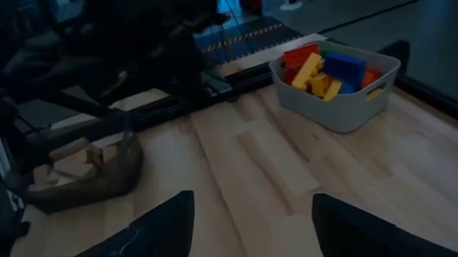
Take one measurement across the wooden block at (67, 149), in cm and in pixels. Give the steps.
Real span ≈ 7.9 cm
Endpoints: (50, 157), (88, 141)
Apparent span = √((88 - 50)² + (157 - 141)²) = 41 px
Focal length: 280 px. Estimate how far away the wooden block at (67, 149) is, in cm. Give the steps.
Distance from the camera = focal length · real span / apparent span = 280 · 7.9 / 41 = 54.0 cm
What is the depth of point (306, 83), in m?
0.483
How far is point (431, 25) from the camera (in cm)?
262.2
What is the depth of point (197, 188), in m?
0.442
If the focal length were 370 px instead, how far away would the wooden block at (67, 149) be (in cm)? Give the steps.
Distance from the camera = focal length · real span / apparent span = 370 · 7.9 / 41 = 71.3 cm
